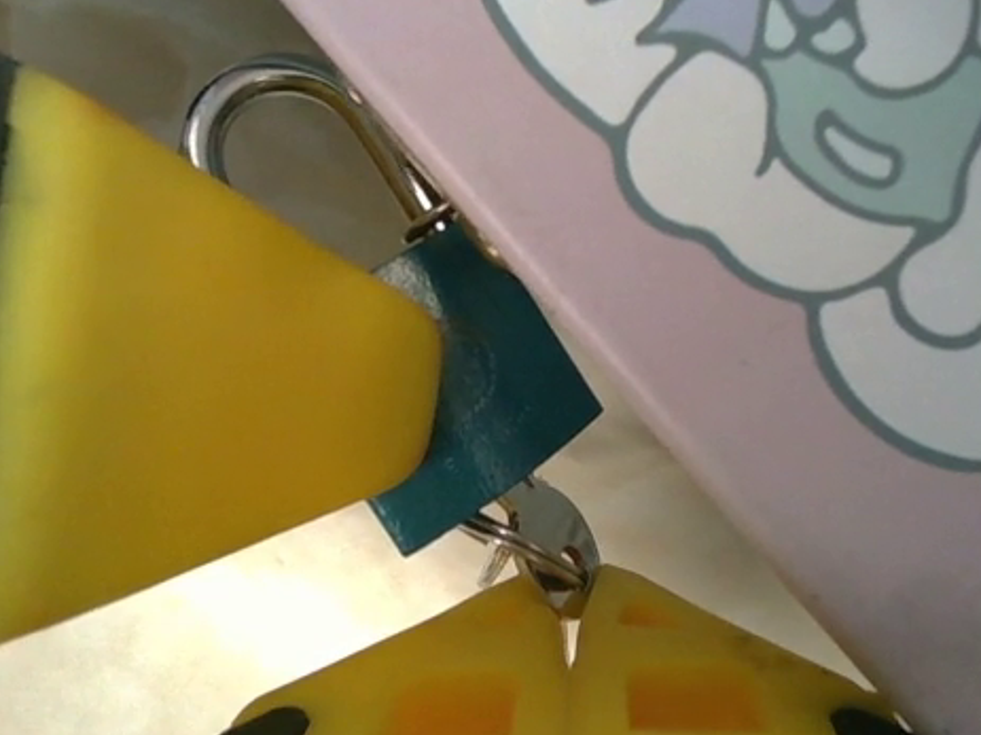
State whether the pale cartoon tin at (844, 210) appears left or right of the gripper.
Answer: right
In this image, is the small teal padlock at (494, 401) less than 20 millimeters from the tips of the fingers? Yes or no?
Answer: no
